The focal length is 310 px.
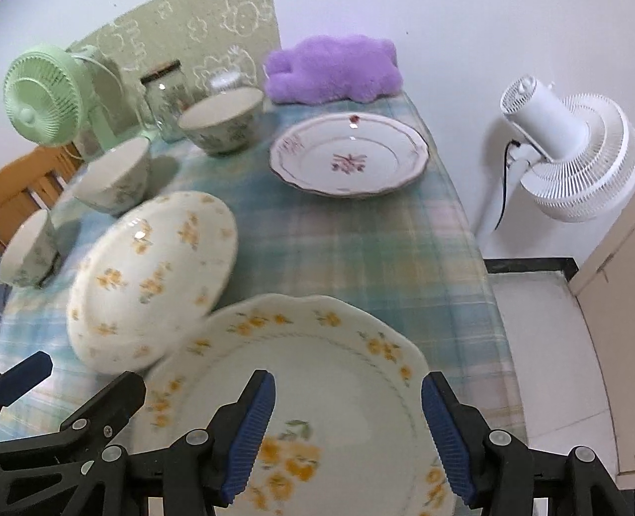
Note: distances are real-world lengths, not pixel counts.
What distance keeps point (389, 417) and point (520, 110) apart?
1.581ft

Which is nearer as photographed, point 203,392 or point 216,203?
point 203,392

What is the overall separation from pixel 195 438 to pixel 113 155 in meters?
0.45

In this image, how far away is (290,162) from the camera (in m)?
0.34

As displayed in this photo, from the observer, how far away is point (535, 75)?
0.44 meters

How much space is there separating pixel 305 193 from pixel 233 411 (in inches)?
10.70

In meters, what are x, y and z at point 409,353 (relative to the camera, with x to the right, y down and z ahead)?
(0.056, 0.058, 0.175)

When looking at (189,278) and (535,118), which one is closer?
(189,278)

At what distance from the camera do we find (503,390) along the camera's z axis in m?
0.18

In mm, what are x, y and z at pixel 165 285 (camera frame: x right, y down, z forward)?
(-148, 22, 271)

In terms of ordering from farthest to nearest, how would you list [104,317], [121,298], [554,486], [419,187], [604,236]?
[604,236], [419,187], [121,298], [104,317], [554,486]

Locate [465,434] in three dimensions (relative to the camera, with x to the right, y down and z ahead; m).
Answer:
(0.040, 0.047, 0.066)

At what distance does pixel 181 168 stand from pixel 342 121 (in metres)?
0.24

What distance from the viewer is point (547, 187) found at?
16.79 inches

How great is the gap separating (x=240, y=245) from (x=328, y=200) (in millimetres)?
102

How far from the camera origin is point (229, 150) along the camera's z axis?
0.41 m

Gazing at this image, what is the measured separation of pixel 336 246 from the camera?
278mm

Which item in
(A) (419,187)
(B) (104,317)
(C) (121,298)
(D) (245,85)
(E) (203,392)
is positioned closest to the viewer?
(E) (203,392)

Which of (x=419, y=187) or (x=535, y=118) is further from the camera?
(x=535, y=118)

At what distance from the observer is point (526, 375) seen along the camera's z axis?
0.80m

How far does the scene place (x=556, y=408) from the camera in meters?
0.70

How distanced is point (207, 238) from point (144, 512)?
9.53 inches

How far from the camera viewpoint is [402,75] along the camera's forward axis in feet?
1.67
